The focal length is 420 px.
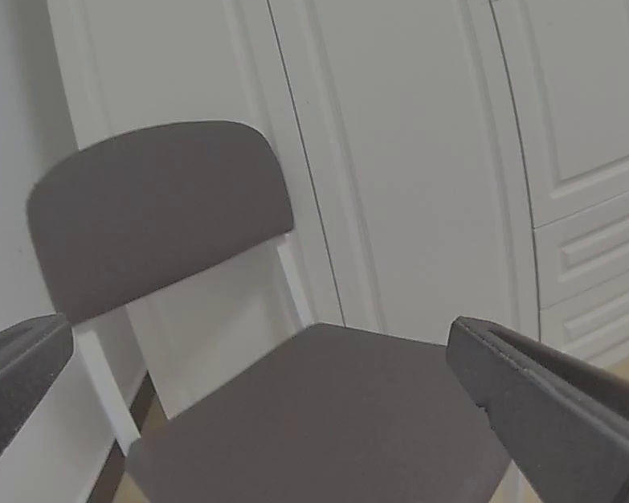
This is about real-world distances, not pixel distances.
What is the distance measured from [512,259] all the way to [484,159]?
0.21 metres

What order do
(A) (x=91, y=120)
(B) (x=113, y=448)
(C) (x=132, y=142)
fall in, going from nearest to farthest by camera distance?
1. (C) (x=132, y=142)
2. (A) (x=91, y=120)
3. (B) (x=113, y=448)

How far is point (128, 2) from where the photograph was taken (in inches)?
22.54

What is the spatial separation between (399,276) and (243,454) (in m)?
0.44

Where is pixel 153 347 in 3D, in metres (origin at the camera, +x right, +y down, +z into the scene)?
(-0.303, 0.198, 0.793)

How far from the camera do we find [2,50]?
70.0 centimetres

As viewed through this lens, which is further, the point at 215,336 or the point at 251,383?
the point at 215,336

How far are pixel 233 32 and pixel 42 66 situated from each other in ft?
2.12

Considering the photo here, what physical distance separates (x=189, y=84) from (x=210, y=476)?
56.8cm

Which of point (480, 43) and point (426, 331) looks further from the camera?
point (426, 331)

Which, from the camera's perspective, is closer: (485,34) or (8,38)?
(485,34)

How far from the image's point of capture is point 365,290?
2.615 feet

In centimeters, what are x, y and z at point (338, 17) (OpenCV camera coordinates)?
(4.9, -38.4, 62.1)

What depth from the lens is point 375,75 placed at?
66.2 centimetres

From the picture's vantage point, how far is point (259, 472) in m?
0.44

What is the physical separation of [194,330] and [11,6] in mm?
885

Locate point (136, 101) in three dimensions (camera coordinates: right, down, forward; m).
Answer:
(-0.304, -0.245, 0.636)

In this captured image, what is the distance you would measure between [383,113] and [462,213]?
240 mm

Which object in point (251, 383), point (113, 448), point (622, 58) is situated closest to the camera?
point (251, 383)

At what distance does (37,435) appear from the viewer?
70.9 centimetres

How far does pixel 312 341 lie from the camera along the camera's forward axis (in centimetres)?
66.2

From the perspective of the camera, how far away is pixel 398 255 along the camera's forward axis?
2.560 ft

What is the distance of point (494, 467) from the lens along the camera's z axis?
1.256 feet
